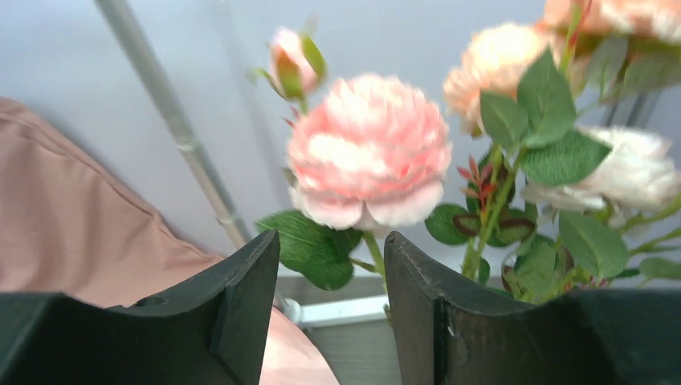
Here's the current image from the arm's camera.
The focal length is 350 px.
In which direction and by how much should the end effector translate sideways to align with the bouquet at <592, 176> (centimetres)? 13.8 cm to the right
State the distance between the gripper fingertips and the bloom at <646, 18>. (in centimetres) 18.4 cm
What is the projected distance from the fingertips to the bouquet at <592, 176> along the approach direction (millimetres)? 42 mm
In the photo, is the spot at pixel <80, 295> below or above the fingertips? below
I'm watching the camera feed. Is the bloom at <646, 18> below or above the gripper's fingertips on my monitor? above
